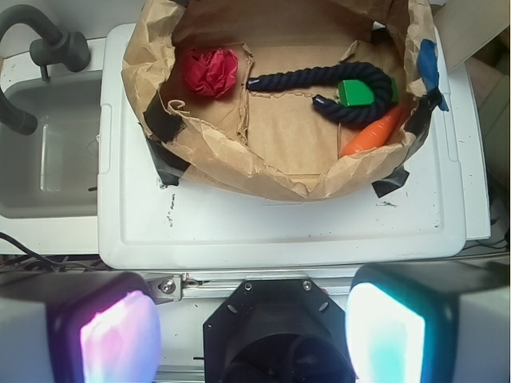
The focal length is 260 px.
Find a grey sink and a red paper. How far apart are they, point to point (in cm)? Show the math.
Grey sink: pixel (48, 143), depth ≈ 38.7 cm
Red paper: pixel (210, 70), depth ≈ 26.0 cm
Gap in the image plane ≈ 27.1 cm
Depth gap = 38.7 − 26.0 = 12.7 cm
Distance = √(gap in the image plane² + depth gap²) = √(27.1² + 12.7²) = 29.9 cm
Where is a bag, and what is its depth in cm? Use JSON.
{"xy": [263, 171], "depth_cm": 16.2}
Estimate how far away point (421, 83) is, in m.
0.179
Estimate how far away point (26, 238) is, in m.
0.313
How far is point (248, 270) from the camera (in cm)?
28.4
